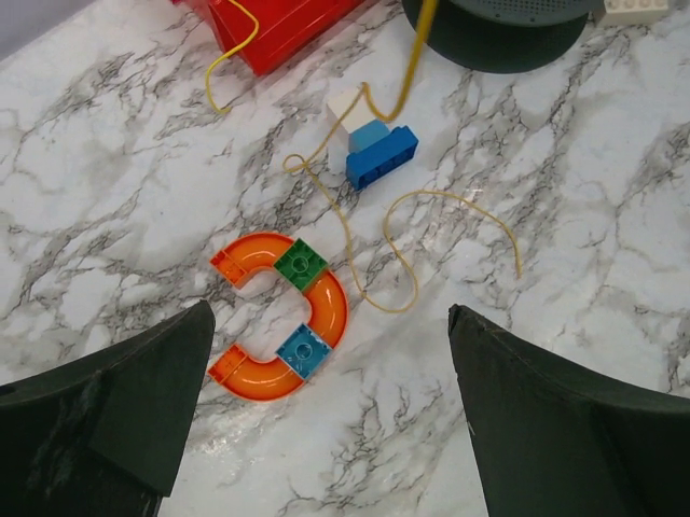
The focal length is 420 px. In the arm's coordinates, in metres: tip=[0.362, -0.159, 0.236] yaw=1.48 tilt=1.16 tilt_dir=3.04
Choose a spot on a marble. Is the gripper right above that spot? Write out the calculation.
Marble: at (127, 180)
Spot straight below the gripper: (338, 357)
Error right in the image ≈ -0.195 m
Error up in the image ≈ 0.161 m
Image right, in the arm's axes = (cos(yaw), sin(yaw)) = (cos(1.48), sin(1.48)) = (0.091, 0.996)
Image up, in the arm's axes = (-sin(yaw), cos(yaw)) = (-0.996, 0.091)
Move = error right * image right + error up * image up = -0.195 * (0.091, 0.996) + 0.161 * (-0.996, 0.091) = (-0.178, -0.180) m
New position = tip + move = (0.362, -0.159) + (-0.178, -0.180) = (0.184, -0.339) m
Distance to move = sqrt((-0.178)^2 + (-0.180)^2) = 0.253 m
Lined up (within 0.02 m)? 0.253 >= 0.02, so no
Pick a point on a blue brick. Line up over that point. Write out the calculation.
Blue brick: at (370, 164)
Spot straight below the gripper: (338, 357)
Error right in the image ≈ 0.028 m
Error up in the image ≈ 0.159 m
Image right, in the arm's axes = (cos(yaw), sin(yaw)) = (cos(1.48), sin(1.48)) = (0.091, 0.996)
Image up, in the arm's axes = (-sin(yaw), cos(yaw)) = (-0.996, 0.091)
Move = error right * image right + error up * image up = 0.028 * (0.091, 0.996) + 0.159 * (-0.996, 0.091) = (-0.156, 0.042) m
New position = tip + move = (0.362, -0.159) + (-0.156, 0.042) = (0.206, -0.117) m
Distance to move = sqrt((-0.156)^2 + 0.042^2) = 0.162 m
Lined up before moving (within 0.02 m)? 0.162 >= 0.02, so no
